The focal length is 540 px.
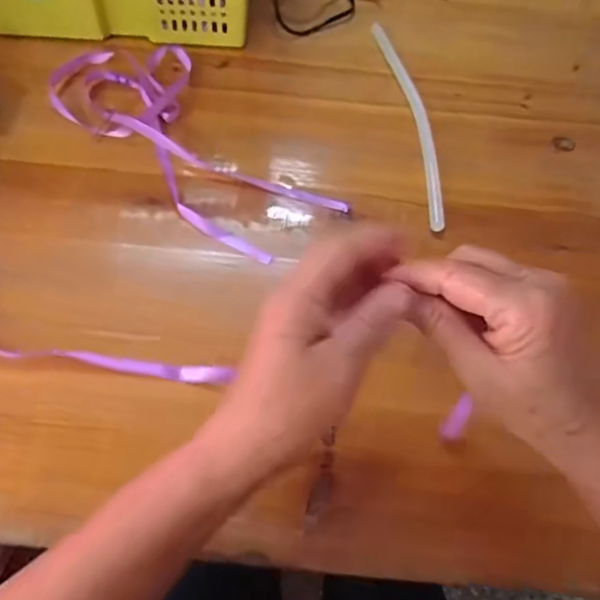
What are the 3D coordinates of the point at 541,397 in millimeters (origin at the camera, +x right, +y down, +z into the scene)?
(112, 45, 253)

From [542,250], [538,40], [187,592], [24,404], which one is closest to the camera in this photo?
[24,404]

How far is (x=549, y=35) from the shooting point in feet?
2.132

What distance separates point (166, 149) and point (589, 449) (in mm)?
415

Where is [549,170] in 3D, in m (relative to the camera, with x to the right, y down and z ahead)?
(0.241, -0.125, 0.525)

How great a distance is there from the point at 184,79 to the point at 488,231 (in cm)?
34.3

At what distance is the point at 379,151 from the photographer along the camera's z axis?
52.0 centimetres

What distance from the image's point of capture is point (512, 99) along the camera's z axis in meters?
0.573

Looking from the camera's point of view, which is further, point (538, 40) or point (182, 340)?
point (538, 40)

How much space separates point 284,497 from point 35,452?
6.36 inches

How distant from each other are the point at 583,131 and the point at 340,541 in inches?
18.34

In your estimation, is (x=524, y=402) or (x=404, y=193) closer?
(x=524, y=402)

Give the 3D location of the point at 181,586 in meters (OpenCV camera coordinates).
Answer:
(-0.116, 0.281, 0.534)

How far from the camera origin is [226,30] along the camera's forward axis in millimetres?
584

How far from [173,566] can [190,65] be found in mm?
488

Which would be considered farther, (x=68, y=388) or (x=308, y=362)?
(x=68, y=388)

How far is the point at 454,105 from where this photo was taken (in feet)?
1.851

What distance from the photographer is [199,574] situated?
54.6 cm

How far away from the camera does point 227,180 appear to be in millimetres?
492

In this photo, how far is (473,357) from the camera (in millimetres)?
269

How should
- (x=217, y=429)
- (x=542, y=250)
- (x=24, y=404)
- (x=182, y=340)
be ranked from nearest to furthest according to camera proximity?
(x=217, y=429) → (x=24, y=404) → (x=182, y=340) → (x=542, y=250)

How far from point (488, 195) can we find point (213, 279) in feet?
0.870

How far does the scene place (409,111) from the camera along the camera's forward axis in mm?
551
